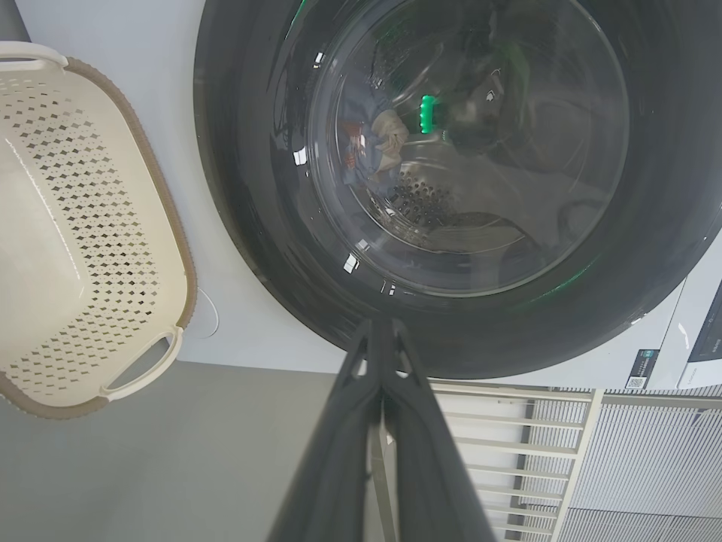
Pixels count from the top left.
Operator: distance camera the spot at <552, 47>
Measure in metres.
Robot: 0.28 m
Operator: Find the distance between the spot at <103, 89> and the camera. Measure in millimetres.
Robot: 348 mm
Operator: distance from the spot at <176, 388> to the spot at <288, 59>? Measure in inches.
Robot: 20 in
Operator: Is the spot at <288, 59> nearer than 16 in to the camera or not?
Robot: yes
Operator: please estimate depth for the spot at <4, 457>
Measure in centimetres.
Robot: 37 cm
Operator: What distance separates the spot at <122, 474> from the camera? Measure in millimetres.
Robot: 506 mm
